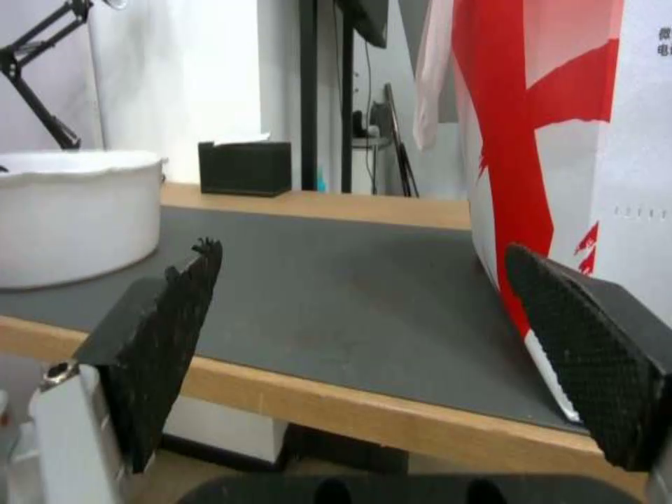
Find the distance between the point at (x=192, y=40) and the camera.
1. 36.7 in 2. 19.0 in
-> 1.
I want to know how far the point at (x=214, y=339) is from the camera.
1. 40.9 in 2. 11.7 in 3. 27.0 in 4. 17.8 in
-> 2.
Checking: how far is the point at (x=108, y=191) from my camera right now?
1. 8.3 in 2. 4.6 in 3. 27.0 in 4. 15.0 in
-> 4.
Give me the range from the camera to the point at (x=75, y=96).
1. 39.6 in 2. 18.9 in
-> 1.
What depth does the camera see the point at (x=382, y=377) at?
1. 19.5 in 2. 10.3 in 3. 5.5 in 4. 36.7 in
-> 2.
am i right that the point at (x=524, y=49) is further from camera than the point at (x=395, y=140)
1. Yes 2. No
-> 2.
